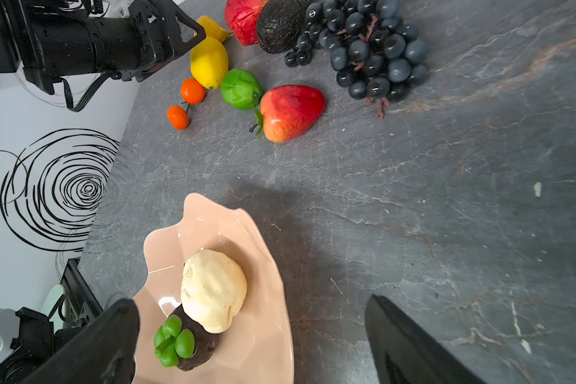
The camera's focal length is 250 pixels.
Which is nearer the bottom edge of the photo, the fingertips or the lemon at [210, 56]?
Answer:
the fingertips
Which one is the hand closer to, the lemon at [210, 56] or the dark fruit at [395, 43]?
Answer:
the dark fruit
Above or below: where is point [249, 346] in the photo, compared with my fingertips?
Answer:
below
